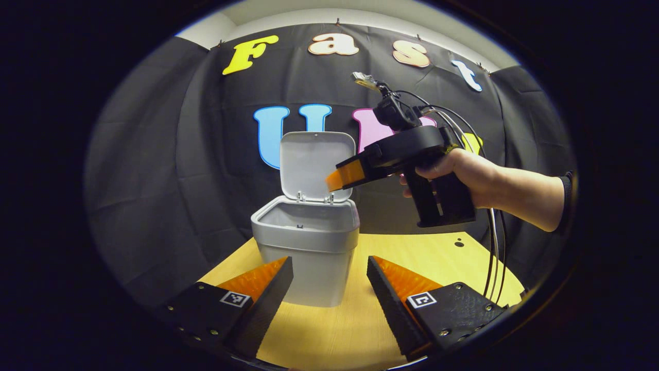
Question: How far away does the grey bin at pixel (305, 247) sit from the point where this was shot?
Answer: 27.2 cm

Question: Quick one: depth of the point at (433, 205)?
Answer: 16.8 cm

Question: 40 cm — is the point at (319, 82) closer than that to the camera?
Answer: no

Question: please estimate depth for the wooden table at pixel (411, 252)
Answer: 58.7 cm

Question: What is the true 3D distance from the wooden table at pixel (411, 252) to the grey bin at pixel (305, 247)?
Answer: 53.1 cm

